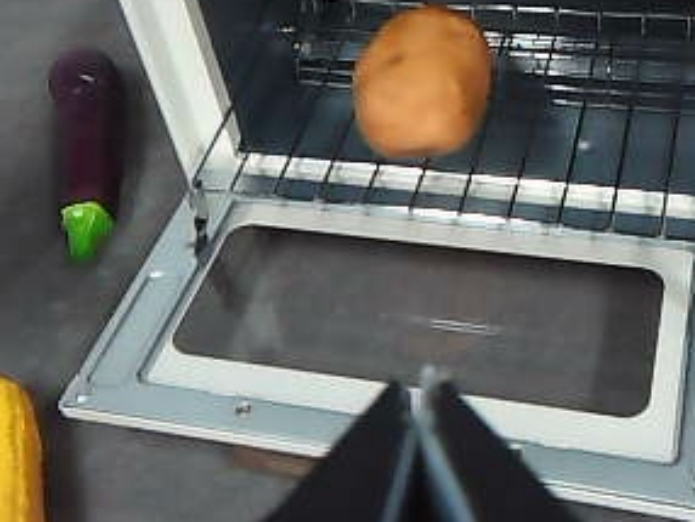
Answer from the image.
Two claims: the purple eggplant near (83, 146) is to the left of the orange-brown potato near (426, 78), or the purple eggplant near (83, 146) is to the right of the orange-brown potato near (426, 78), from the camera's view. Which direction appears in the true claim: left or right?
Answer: Left
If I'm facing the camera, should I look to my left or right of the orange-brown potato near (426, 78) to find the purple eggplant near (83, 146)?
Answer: Right
